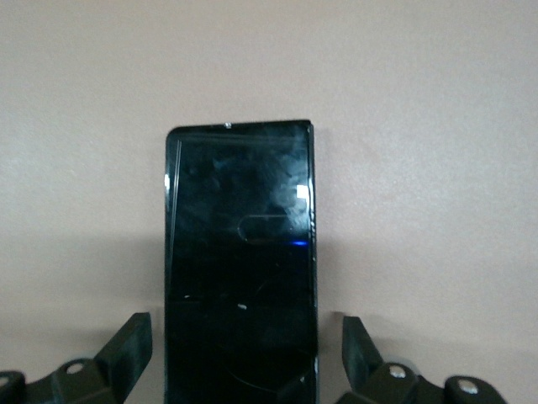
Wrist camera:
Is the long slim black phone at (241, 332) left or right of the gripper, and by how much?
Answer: Left by 2mm
